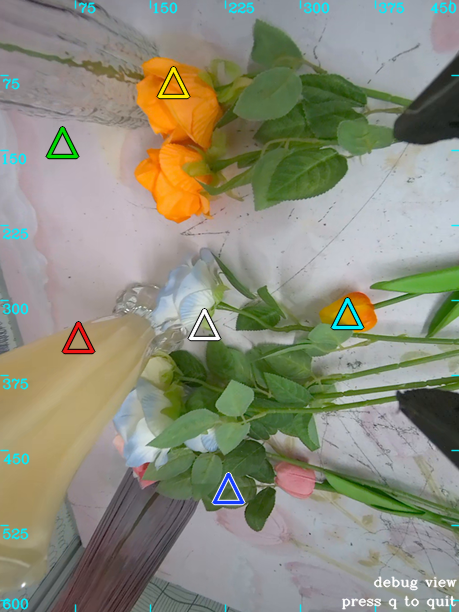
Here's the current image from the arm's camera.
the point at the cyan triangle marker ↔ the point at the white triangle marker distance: 0.122 metres
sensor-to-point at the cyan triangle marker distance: 0.262 metres
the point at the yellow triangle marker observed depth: 0.206 metres
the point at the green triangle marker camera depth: 0.312 metres
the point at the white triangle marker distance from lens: 0.295 metres
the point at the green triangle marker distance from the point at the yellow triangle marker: 0.168 metres
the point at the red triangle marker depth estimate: 0.265 metres
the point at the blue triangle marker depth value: 0.393 metres
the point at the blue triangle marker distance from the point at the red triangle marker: 0.257 metres
